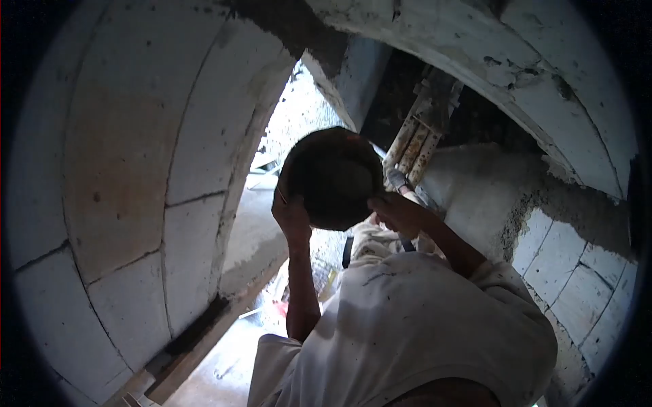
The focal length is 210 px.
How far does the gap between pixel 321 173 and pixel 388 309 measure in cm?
29.4

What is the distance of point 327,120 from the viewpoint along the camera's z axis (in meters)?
2.901

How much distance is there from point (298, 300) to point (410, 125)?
130.8cm

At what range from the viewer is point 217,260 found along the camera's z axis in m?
0.599

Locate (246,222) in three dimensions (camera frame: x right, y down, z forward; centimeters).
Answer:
(-55.1, 10.1, 137.9)

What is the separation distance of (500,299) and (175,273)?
638 mm

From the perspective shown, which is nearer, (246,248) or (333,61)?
(333,61)

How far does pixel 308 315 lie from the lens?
0.368m

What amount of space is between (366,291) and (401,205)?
19.0cm

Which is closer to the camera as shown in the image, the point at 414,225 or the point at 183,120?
the point at 183,120

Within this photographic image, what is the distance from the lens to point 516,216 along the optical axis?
62.1 cm

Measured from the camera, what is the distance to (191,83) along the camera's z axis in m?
0.227

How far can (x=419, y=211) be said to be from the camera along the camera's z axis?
39.3cm

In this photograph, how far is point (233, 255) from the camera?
1010 mm

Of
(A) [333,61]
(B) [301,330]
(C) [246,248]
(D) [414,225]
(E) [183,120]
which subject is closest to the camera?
(E) [183,120]

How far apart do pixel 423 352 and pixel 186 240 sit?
1.619ft

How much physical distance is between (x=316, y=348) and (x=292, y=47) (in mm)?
633

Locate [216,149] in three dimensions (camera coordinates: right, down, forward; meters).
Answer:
(-0.224, -0.121, 0.377)

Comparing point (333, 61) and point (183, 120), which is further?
point (333, 61)

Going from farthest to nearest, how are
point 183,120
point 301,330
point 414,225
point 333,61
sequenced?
1. point 333,61
2. point 414,225
3. point 301,330
4. point 183,120

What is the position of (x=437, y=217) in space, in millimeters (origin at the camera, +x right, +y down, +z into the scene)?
(221, 20, 373)

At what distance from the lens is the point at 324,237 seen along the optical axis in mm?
3102

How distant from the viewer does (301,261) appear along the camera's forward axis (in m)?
0.374
